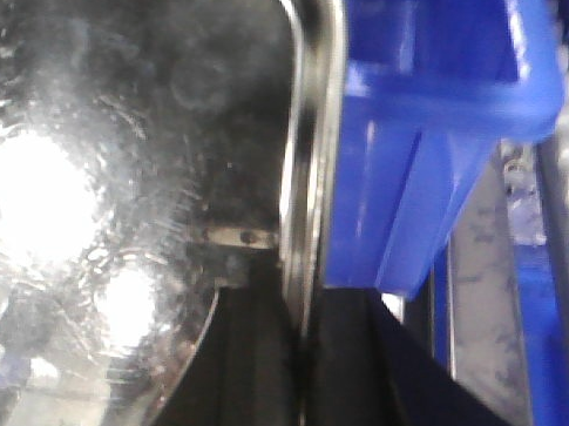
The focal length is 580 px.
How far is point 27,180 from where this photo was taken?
0.516 ft

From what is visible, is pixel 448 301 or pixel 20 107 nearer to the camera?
pixel 20 107

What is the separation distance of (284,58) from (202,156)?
33 millimetres

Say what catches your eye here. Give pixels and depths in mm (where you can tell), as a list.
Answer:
- blue bin (429, 61)
- tray (89, 143): 153 mm

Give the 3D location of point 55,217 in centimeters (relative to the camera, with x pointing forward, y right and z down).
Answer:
(15.7, -6.1, 0.1)

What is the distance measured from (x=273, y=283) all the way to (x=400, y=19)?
516 millimetres

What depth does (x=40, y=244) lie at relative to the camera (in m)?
0.16

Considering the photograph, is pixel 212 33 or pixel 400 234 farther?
pixel 400 234

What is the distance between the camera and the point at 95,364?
0.16m

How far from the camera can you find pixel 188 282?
0.15 metres

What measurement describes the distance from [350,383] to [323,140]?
2.38 inches

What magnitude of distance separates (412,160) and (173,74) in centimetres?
13.4

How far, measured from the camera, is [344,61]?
0.13 m

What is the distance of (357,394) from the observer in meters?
0.09

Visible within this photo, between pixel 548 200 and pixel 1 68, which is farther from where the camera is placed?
pixel 548 200

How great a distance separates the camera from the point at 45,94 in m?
0.15

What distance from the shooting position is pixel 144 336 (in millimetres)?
158

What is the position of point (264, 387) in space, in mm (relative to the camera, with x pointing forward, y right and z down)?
(90, -3, 26)
